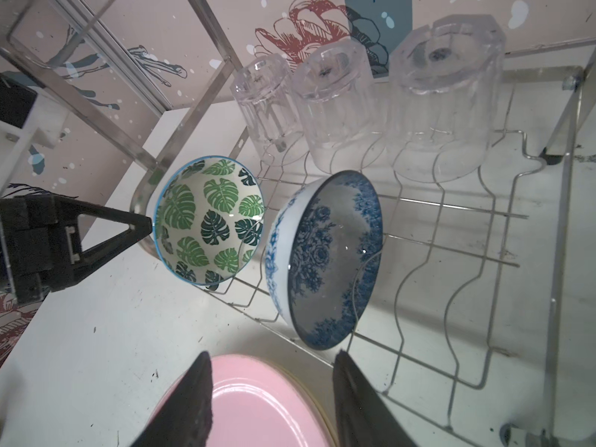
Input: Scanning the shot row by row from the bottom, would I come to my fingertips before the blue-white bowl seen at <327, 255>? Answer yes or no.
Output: yes
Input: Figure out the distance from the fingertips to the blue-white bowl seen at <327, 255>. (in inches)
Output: 5.8 in
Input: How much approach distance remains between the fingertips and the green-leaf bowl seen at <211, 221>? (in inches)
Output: 7.8 in
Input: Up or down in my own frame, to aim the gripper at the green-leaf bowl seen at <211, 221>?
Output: down
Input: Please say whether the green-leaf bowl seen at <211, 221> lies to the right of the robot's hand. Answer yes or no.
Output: no
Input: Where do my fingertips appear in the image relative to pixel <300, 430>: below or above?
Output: above
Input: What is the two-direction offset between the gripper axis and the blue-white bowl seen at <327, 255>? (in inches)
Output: 2.0 in to the right; 1.7 in down
